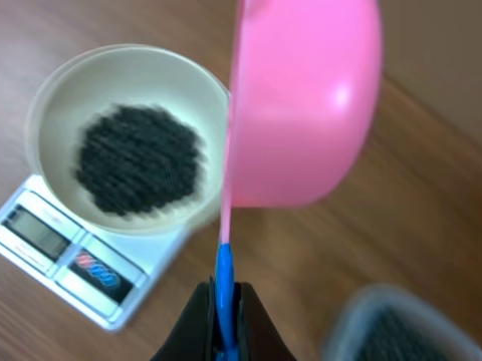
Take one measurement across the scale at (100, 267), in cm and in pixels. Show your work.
Real size ≈ 16.0 cm
Edge pixels: (19, 188), (154, 285)
Size in pixels = √((154 - 19)² + (285 - 188)²) = 166 px
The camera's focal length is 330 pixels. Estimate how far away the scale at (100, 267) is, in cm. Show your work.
Depth = focal length · real size / size in pixels = 330 · 16.0 / 166 = 31.8 cm
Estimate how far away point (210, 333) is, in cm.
6.6
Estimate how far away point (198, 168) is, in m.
0.329
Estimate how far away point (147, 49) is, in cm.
28.7
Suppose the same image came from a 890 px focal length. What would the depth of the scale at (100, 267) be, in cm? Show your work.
Depth = focal length · real size / size in pixels = 890 · 16.0 / 166 = 85.8 cm
